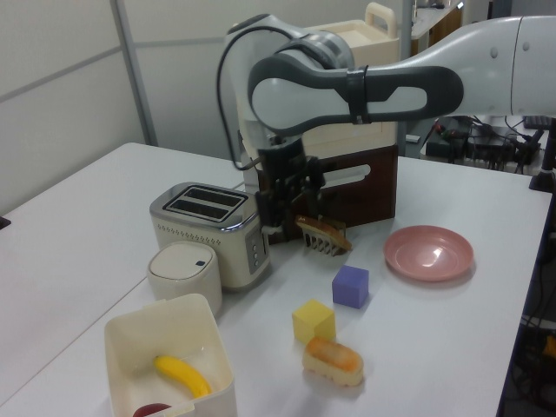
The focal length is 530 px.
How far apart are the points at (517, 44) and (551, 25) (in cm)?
3.9
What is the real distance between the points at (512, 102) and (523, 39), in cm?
6.7
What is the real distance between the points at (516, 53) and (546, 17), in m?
0.058
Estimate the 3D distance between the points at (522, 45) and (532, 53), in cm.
1.4
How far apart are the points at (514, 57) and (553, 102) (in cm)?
6.5
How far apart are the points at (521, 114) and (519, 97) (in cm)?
3.5
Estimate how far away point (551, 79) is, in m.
0.558
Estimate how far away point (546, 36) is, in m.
0.557
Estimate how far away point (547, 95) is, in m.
0.570
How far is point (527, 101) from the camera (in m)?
0.583
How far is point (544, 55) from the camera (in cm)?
55.5
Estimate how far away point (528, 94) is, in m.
0.576
